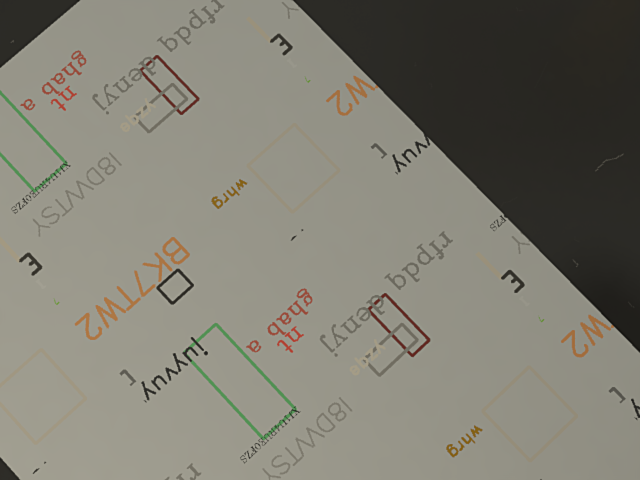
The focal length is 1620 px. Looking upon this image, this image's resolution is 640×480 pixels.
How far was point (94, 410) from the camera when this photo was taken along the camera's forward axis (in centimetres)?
62.8

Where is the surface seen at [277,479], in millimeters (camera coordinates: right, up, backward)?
(-16, -92, -623)

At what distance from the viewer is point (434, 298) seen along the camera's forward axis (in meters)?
0.64

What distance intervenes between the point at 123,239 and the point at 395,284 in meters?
0.11

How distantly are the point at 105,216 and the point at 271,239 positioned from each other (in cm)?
6.7

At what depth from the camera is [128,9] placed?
2.182ft

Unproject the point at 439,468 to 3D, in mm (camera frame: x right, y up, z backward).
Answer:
(46, -88, -625)

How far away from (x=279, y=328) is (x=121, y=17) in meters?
0.14

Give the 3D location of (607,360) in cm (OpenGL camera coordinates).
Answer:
(11.3, -4.7, -63.5)

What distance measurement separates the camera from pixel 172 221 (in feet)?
2.12

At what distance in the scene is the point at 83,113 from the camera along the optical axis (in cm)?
65.5

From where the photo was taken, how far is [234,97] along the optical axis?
0.66 m

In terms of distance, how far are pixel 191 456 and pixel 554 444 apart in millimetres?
141

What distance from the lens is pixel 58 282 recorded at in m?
0.64

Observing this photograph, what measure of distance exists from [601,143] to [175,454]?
21.1 cm

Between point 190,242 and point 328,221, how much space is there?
5.6 cm

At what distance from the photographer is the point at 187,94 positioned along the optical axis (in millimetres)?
657

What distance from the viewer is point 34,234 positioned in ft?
2.11
